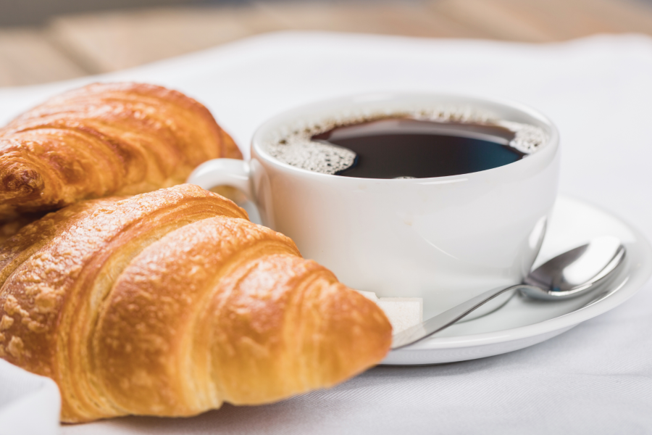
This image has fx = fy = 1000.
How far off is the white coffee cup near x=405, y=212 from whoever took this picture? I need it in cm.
26.6
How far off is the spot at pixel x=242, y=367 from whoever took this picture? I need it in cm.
22.8
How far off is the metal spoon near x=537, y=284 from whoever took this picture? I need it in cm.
29.4
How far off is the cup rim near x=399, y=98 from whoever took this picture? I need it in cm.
33.7
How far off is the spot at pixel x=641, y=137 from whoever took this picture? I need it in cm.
42.0
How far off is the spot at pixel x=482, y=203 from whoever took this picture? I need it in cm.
27.0
